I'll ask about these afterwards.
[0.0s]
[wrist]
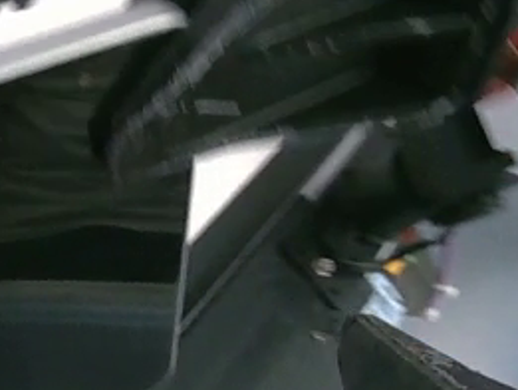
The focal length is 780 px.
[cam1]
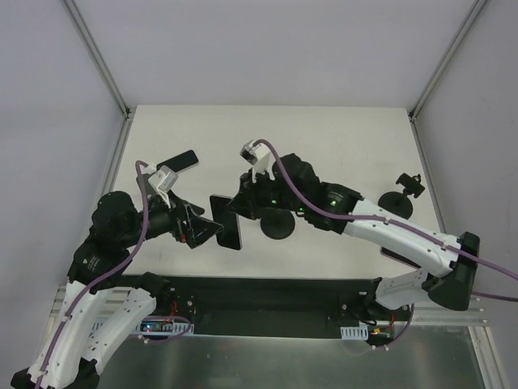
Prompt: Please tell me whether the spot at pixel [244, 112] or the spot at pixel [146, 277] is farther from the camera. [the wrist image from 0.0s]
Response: the spot at pixel [146, 277]

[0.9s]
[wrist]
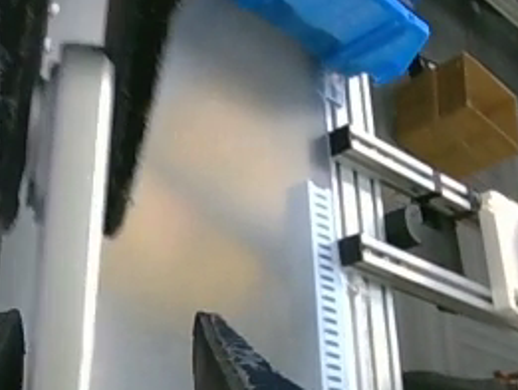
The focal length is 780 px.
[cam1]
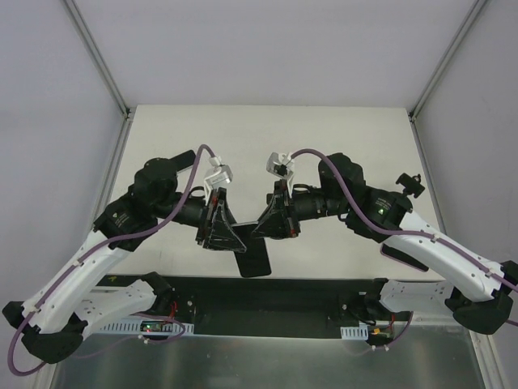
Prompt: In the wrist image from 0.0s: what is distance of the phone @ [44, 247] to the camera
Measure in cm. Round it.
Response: roughly 18 cm

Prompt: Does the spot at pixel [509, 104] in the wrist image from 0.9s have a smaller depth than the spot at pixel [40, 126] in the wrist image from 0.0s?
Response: no

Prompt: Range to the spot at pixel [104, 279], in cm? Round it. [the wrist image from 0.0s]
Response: roughly 20 cm

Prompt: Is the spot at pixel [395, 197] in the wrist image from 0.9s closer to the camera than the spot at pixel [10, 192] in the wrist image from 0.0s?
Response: no

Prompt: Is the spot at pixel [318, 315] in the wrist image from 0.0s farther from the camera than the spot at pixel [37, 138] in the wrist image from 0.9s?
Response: yes

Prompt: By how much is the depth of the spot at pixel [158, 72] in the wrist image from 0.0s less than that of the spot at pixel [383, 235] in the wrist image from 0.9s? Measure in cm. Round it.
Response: 74 cm

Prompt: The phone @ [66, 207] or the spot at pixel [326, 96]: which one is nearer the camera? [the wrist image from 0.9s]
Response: the phone @ [66, 207]

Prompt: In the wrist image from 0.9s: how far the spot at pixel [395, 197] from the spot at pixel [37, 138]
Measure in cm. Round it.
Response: roughly 84 cm

